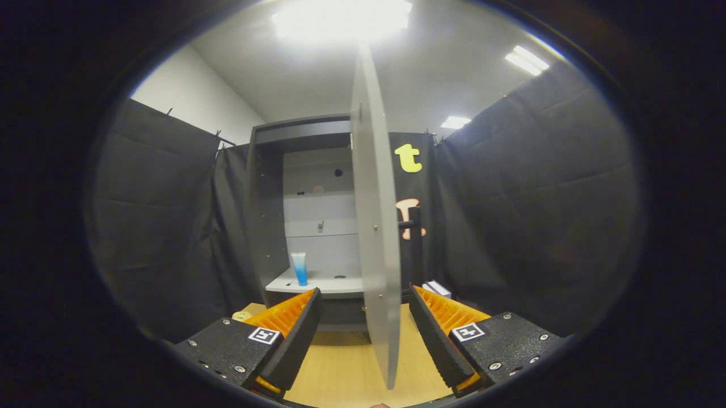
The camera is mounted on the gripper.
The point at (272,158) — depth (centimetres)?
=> I'd estimate 67.5cm.
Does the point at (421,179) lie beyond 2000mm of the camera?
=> No
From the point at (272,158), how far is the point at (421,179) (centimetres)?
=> It comes to 93.3cm.
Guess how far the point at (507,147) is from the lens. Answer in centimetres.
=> That's 71.7cm.
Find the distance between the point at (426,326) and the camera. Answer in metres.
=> The depth is 0.097m.
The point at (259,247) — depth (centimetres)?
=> 52.2cm from the camera.
